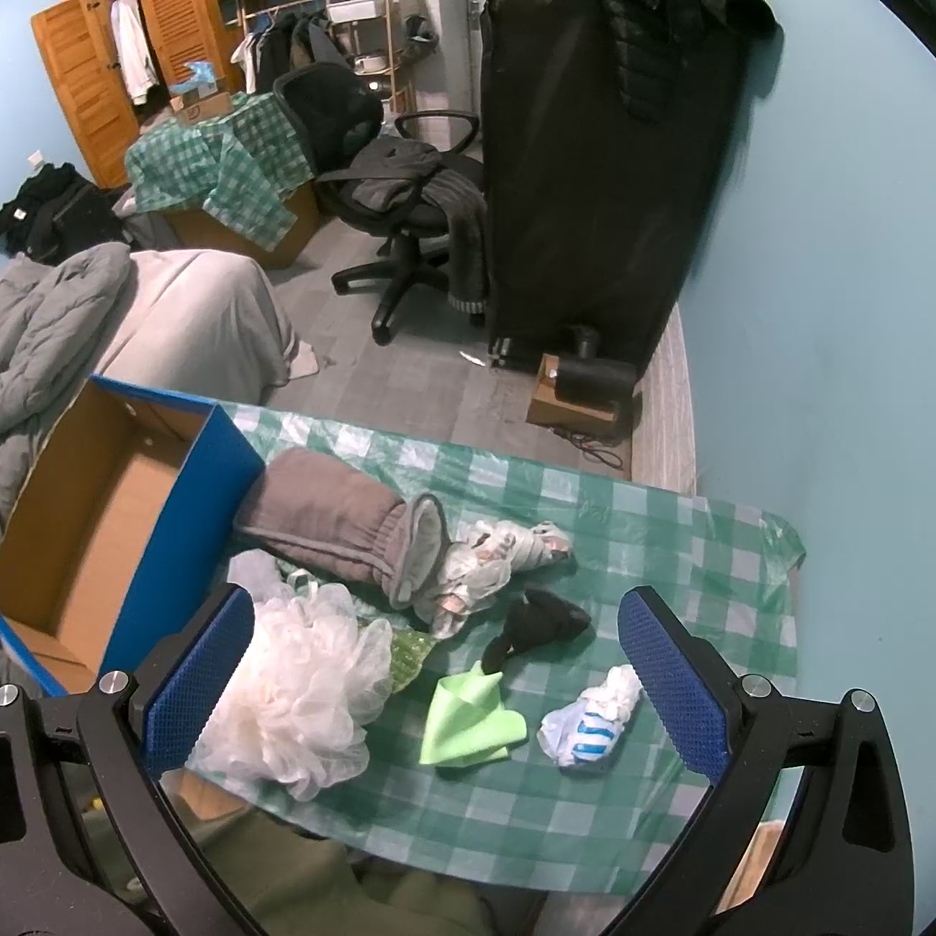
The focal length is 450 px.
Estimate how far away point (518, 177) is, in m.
0.772
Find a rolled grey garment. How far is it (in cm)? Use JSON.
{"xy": [339, 525], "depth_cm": 35.6}
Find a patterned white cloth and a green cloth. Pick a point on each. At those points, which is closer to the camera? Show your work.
Patterned white cloth: pixel (497, 562), depth ~ 34.2 cm
Green cloth: pixel (469, 720), depth ~ 29.5 cm
Comparison: 29.5 < 34.2
Closer to the camera: green cloth
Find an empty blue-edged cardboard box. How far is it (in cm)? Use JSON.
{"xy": [93, 519], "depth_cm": 41.6}
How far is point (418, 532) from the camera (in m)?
0.335
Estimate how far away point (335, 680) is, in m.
0.247
